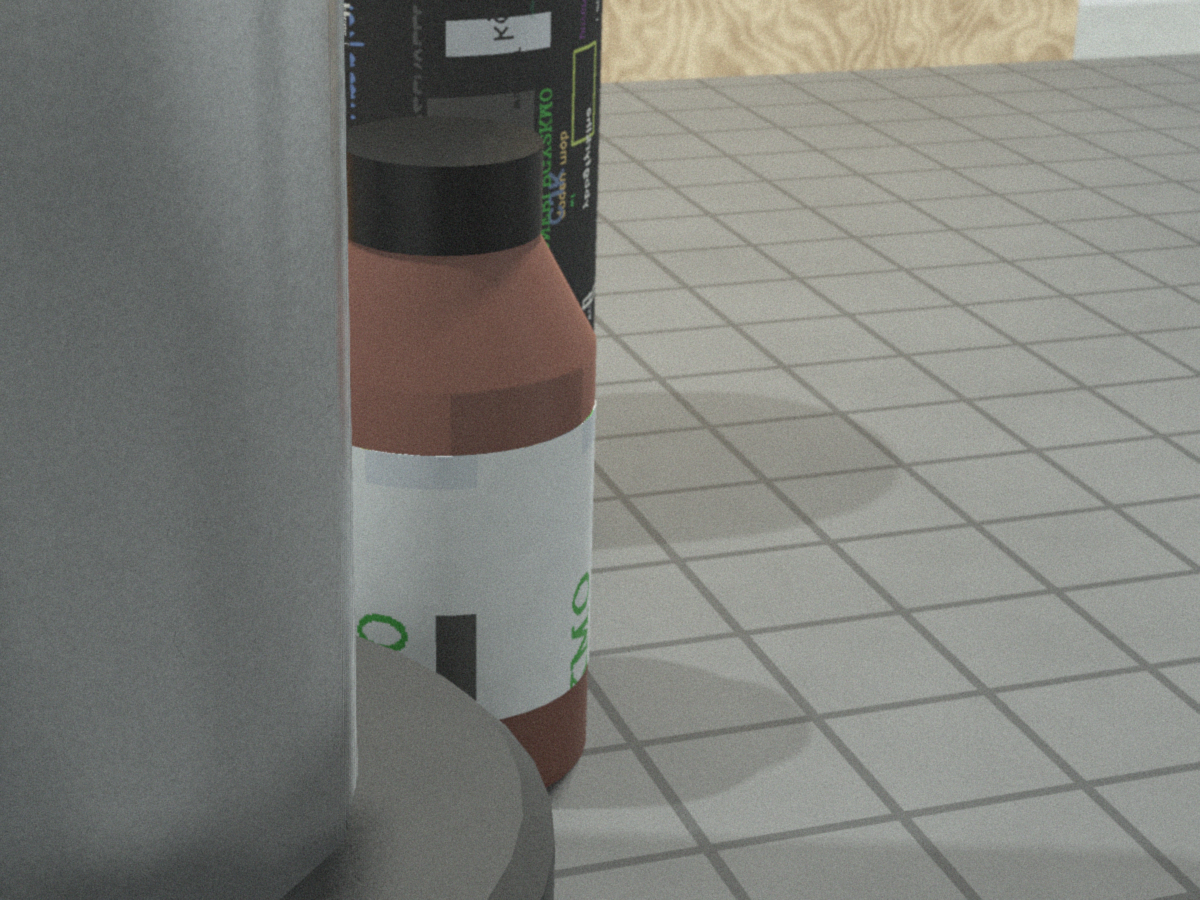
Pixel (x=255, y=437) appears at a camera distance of 22.4 cm.
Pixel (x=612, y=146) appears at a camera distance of 71.6 cm.
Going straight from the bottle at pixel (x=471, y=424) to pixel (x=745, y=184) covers 38.2 cm.
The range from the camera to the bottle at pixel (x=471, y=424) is 30.8 cm.
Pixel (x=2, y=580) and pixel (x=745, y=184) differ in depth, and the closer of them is pixel (x=2, y=580).
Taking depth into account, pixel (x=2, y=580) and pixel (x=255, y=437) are 2.9 cm apart.
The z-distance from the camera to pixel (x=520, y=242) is 31.2 cm.
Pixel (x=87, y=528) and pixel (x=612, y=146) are 51.5 cm apart.
